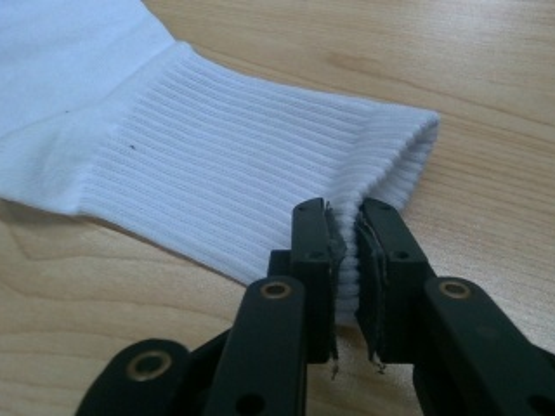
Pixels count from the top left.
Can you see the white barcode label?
nope
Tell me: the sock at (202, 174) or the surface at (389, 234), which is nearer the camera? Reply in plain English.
The surface at (389, 234) is the nearer one.
